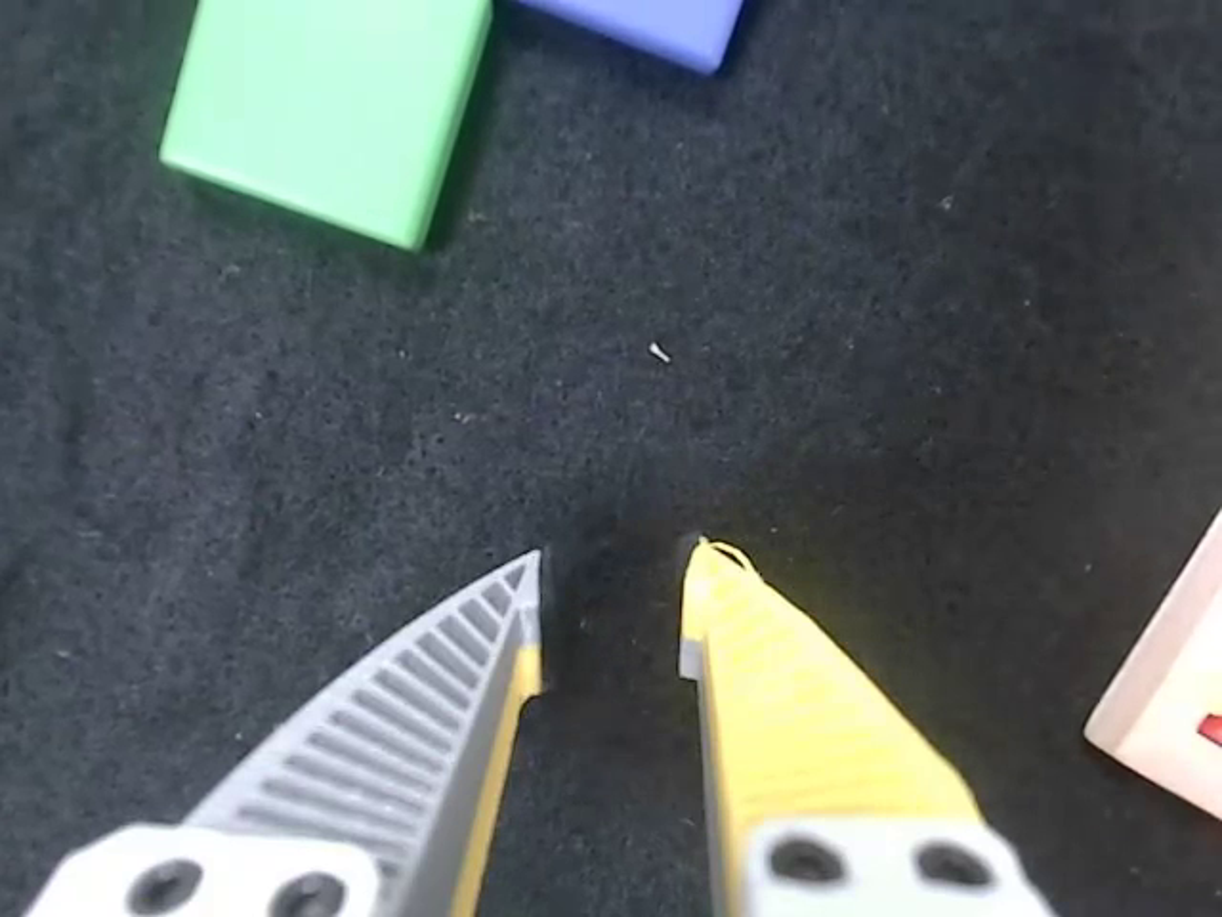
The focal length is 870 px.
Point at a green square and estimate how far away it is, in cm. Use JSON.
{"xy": [325, 106], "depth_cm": 11.8}
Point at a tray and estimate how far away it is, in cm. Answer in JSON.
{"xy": [1165, 688], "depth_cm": 13.8}
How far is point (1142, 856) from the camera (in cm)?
14.8
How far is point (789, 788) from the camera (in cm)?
8.5
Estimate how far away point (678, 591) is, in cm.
13.6
